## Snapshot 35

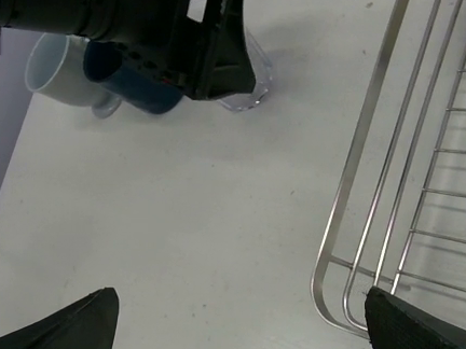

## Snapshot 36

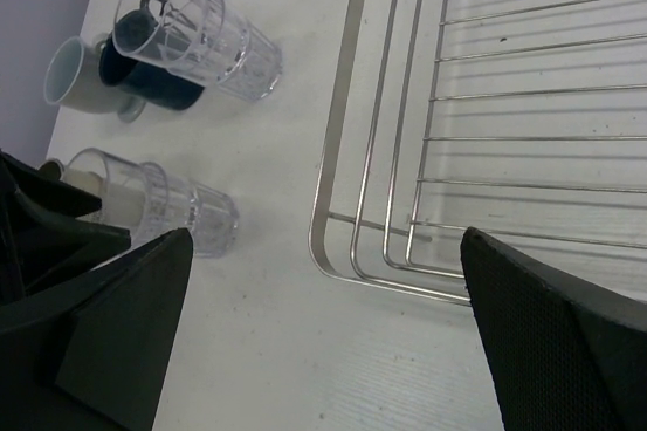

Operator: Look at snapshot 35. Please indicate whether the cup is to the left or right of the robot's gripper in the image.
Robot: left
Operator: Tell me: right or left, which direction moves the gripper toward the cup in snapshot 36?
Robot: left
